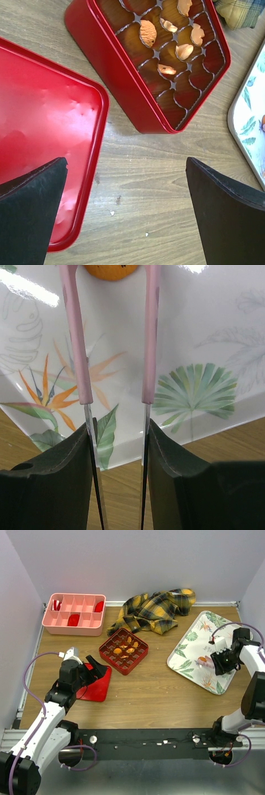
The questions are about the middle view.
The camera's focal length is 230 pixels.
Along where the gripper points, the separation between its tips and the floral tray at [219, 329] is 6 centimetres.
For the fingers to line up with the floral tray at [219, 329], the hand should shift 7 centimetres to the right.
